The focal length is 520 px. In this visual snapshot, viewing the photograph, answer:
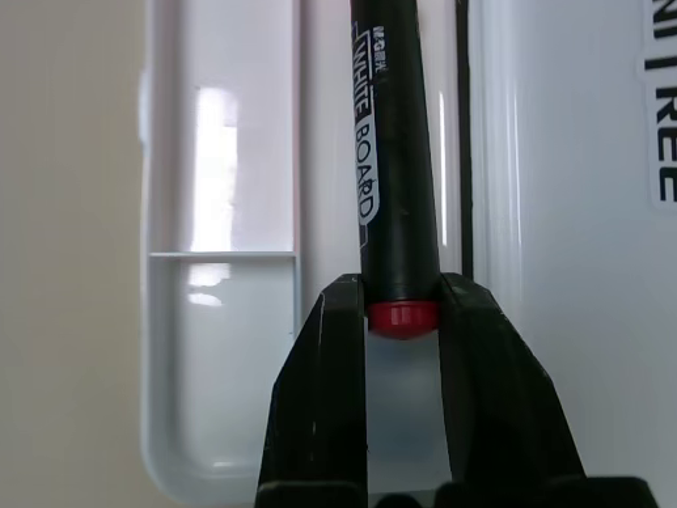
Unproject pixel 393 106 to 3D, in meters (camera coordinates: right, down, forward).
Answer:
(0.013, -0.034, 0.119)

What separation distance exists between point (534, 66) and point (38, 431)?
0.16 meters

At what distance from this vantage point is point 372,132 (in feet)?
0.39

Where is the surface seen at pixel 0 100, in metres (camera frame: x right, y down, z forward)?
(-0.091, -0.041, 0.142)

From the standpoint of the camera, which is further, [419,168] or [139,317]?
[139,317]

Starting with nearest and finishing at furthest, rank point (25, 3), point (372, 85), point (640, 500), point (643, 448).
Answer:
point (640, 500)
point (643, 448)
point (372, 85)
point (25, 3)

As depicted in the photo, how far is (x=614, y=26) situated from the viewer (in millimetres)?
109

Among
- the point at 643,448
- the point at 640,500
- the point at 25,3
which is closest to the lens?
the point at 640,500

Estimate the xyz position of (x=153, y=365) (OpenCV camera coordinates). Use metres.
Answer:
(-0.049, 0.030, 0.140)

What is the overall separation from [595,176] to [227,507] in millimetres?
126

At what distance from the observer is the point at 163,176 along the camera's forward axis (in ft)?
0.47

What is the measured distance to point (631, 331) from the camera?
102mm

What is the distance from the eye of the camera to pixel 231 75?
0.469ft

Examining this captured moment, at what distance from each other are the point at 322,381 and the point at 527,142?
8.5cm

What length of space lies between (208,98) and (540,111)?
87 millimetres

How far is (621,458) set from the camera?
4.06 inches

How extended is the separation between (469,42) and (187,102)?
8.0 centimetres

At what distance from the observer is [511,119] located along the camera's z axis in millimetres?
135

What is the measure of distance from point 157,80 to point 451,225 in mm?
90

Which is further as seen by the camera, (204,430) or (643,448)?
(204,430)

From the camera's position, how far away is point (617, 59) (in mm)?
108

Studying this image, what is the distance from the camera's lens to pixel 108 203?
14.3 cm

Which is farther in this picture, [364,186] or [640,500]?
[364,186]
